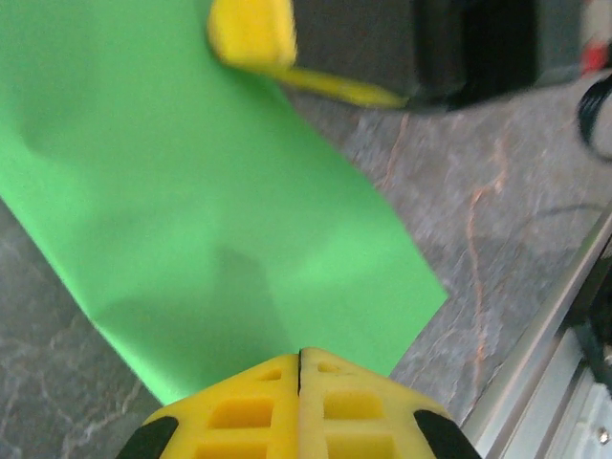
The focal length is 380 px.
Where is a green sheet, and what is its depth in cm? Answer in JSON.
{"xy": [213, 236], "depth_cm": 11.8}
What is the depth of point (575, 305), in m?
0.247
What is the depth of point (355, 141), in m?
0.159
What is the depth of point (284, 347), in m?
0.128
